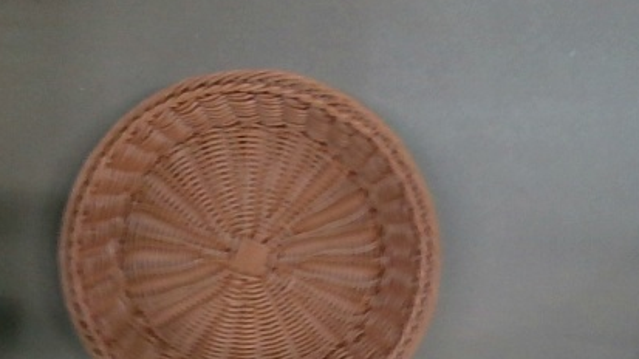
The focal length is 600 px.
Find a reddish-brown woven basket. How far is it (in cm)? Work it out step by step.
Pixel: (251, 262)
Edges: (59, 256), (438, 256)
Size in pixels = 438 - 59 = 379 px
Actual size: about 29.3 cm
Depth = focal length * actual size / size in pixels = 600 * 29.3 / 379 = 46.4 cm
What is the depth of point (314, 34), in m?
0.48
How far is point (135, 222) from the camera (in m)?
0.49
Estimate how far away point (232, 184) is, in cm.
48.8
